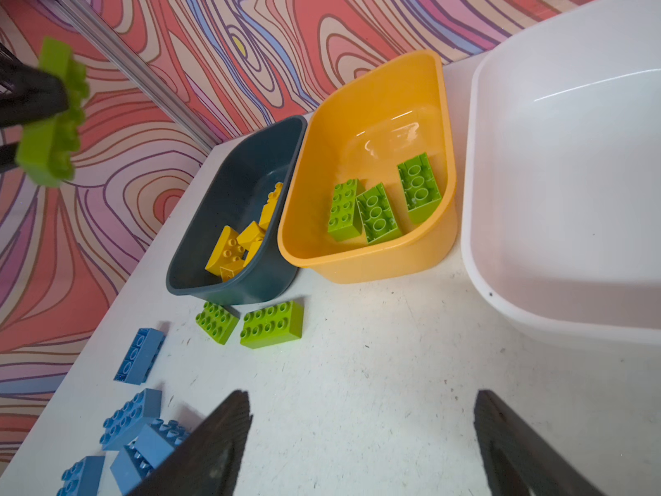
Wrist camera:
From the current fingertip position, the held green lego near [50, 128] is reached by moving 0.154 metres to the left, 0.075 metres up and 0.091 metres forward.
